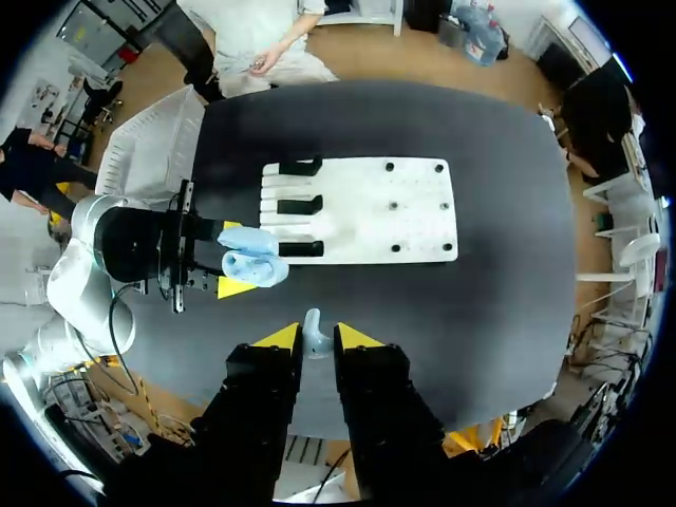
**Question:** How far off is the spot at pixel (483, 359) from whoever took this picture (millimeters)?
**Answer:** About 275 millimeters.

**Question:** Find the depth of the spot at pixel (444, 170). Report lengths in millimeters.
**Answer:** About 301 millimeters.

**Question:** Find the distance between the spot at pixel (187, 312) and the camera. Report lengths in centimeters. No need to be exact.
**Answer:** About 35 centimeters.

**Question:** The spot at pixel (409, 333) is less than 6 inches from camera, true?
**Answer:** No.

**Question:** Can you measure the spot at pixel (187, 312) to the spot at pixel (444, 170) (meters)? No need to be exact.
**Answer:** About 0.51 meters.

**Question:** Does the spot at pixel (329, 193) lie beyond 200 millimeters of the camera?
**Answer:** Yes.

